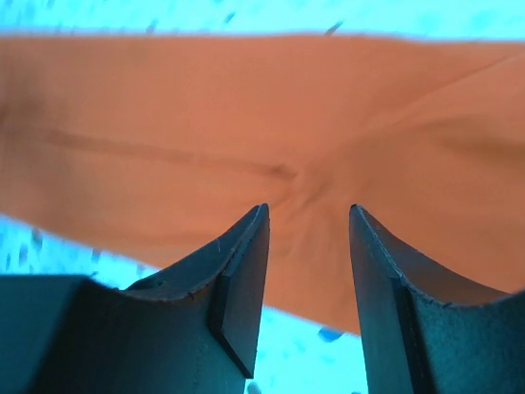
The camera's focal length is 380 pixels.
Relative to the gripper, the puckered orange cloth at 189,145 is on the left.
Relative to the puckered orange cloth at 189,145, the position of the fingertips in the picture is lower.
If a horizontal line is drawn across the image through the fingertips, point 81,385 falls below it.
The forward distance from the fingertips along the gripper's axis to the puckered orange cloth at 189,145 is 14.2 centimeters.
